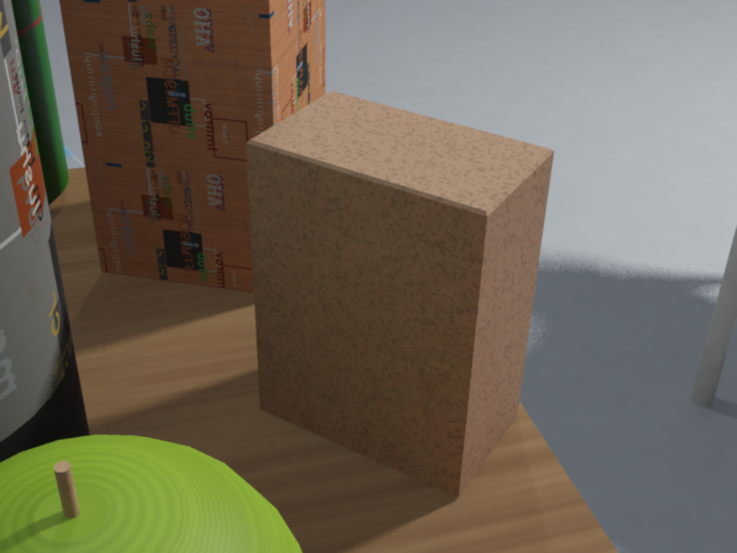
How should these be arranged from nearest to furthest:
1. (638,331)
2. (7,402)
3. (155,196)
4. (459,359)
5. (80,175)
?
(7,402), (459,359), (155,196), (80,175), (638,331)

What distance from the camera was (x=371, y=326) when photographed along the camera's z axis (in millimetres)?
246

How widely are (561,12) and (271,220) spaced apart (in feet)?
8.107

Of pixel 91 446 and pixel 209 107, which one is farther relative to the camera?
pixel 209 107

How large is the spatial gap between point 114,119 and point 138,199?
0.029 metres

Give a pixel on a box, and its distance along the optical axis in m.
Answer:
[394, 281], 0.235 m

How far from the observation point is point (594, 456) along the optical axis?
1.190 m

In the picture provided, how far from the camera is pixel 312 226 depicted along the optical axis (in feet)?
0.790

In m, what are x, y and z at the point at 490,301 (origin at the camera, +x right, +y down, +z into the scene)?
(0.029, 0.006, 0.231)

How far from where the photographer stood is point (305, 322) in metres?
0.259

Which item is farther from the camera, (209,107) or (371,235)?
(209,107)

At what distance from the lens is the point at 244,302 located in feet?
1.091

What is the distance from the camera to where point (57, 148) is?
373 mm

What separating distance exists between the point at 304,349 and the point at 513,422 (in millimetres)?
67

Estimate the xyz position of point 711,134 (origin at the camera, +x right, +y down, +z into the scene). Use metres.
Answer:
(0.686, -0.285, 1.963)

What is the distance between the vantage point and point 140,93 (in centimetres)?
30.4

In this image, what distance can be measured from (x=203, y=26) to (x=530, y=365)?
1.098m

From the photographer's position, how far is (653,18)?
2539 mm
